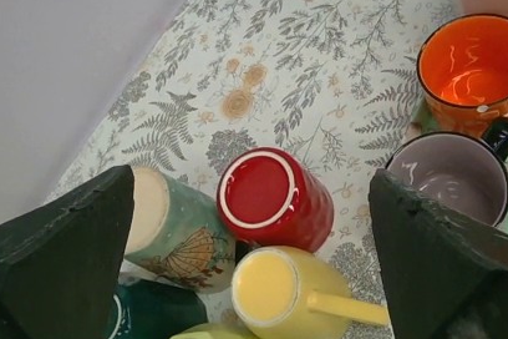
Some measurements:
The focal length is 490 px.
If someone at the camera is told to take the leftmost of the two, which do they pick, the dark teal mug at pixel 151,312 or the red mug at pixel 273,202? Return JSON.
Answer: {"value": "the dark teal mug"}
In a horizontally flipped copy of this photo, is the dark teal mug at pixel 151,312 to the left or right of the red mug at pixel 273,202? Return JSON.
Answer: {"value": "right"}
